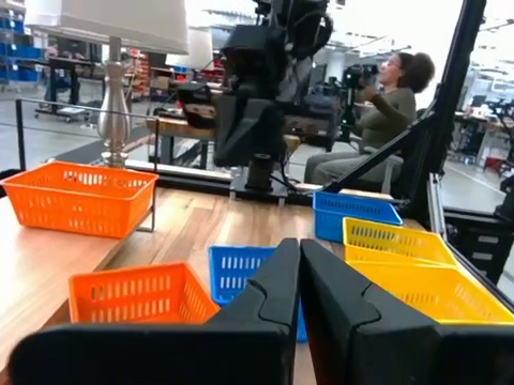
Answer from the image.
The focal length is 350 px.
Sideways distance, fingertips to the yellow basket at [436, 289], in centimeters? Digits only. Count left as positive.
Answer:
-20.8
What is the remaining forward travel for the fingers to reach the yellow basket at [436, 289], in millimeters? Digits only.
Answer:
297
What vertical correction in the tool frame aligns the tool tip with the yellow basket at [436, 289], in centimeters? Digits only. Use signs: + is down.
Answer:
22.2
